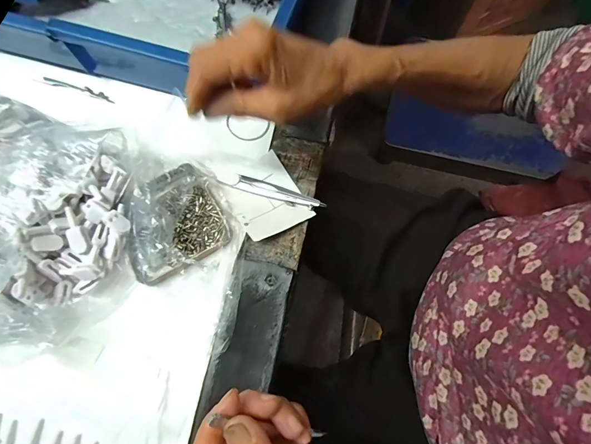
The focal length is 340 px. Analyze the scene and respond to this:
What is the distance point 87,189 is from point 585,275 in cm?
37.4

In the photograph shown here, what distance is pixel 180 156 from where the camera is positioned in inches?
14.85

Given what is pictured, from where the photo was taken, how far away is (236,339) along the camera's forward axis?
11.65 inches

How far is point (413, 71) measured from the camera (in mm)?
255

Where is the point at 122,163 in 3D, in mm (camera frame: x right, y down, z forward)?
(-168, -57, 329)

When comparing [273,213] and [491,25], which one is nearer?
[273,213]

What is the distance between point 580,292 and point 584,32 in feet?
0.63

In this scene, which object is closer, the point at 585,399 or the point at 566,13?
the point at 585,399

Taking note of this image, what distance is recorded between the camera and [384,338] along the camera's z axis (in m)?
0.36

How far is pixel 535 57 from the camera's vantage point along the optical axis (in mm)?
275

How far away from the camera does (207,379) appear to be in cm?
28.3

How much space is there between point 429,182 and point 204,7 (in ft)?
2.98

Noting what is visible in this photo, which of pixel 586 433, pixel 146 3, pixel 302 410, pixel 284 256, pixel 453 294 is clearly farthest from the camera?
pixel 146 3

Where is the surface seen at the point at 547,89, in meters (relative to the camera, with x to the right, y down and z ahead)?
(0.194, -0.102, 0.263)

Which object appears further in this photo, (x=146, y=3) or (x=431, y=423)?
(x=146, y=3)

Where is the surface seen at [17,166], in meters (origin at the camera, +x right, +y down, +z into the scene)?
(-0.262, -0.052, 0.320)

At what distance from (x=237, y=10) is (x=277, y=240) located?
29.2 cm

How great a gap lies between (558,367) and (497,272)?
85mm

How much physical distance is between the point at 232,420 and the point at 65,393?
0.650 ft

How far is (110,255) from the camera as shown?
0.31 metres

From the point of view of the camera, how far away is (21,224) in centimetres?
28.8

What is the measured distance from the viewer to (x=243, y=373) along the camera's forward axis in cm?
28.4

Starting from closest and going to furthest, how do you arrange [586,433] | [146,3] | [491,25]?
1. [586,433]
2. [146,3]
3. [491,25]
